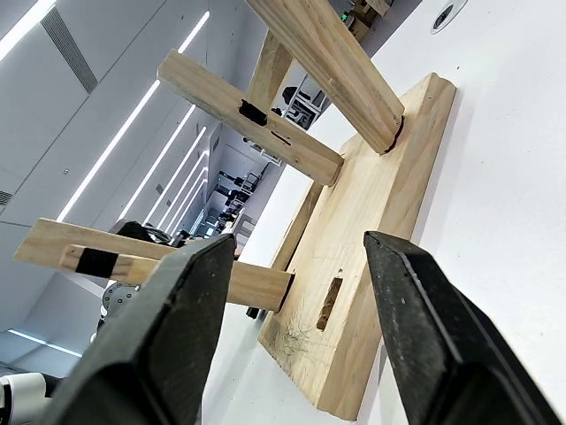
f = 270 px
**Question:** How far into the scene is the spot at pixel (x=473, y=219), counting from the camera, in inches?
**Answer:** 5.5 in

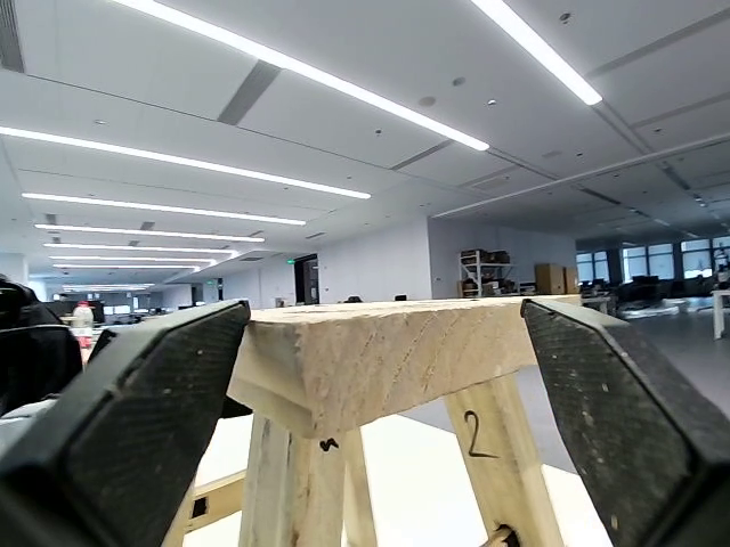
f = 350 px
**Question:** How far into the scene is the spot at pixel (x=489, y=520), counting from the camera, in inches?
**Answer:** 6.6 in

